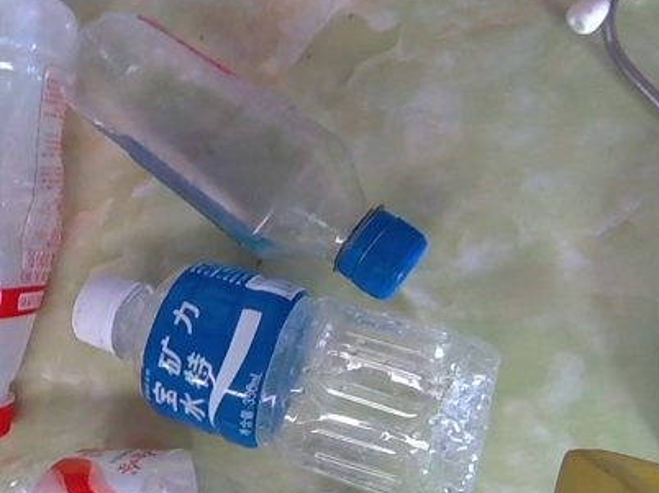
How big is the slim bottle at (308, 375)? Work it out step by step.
True span ≈ 15.9 cm
Opposite edges: (81, 293), (483, 439)
Span in the image = √((483 - 81)² + (439 - 293)²) = 428 px
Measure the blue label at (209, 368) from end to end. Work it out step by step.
True span ≈ 5.8 cm
Opposite edges: (192, 425), (239, 271)
Span in the image = √((239 - 192)² + (425 - 271)²) = 161 px
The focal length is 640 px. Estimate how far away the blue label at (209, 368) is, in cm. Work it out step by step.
Distance from the camera = focal length · true span / span in the image = 640 · 5.8 / 161 = 23.1 cm
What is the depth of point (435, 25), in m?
0.271
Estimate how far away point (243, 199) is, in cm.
23.5
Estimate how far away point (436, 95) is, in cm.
26.9
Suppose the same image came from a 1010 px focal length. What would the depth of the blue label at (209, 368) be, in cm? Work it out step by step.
Distance from the camera = focal length · true span / span in the image = 1010 · 5.8 / 161 = 36.4 cm
